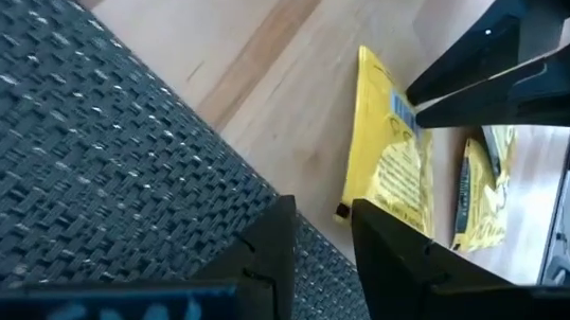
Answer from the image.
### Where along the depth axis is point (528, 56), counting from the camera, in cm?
In this image, the depth of point (528, 56) is roughly 14.8 centimetres.

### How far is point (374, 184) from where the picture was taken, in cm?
In this image, the depth of point (374, 184) is roughly 13.8 centimetres.

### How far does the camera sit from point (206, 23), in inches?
The distance between the lens and point (206, 23) is 3.8 inches.

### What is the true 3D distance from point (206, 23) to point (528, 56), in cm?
Taking depth into account, point (206, 23) and point (528, 56) are 14.1 centimetres apart.

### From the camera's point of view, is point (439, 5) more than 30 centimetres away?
no

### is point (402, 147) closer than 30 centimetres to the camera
yes

